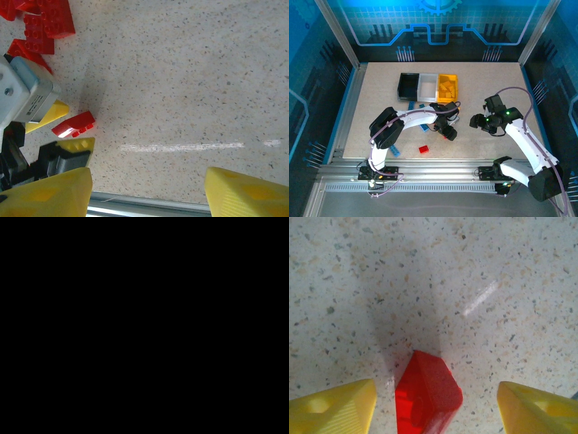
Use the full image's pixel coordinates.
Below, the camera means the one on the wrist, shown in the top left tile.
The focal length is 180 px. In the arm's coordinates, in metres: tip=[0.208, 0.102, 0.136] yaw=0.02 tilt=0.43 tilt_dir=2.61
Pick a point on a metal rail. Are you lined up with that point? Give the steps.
Metal rail: pixel (149, 208)
Spot straight below the gripper: (186, 115)
Gap right in the picture ≈ -0.052 m
Gap up in the picture ≈ -0.157 m
Picture right, in the arm's axes = (cos(yaw), sin(yaw)) = (cos(0.02), sin(0.02)) = (1.000, 0.020)
Picture up, in the arm's axes = (-sin(yaw), cos(yaw)) = (-0.020, 1.000)
Move = gap right × picture right + gap up × picture up = -0.052 × (1.000, 0.020) + (-0.157) × (-0.020, 1.000) = (-0.049, -0.158) m
Goal = tip + move = (0.208, 0.102) + (-0.049, -0.158) = (0.159, -0.056) m
Distance to move = √((-0.049)² + (-0.158)²) = 0.165 m
Lined up (within 0.02 m)? 0.165 ≥ 0.02, so no
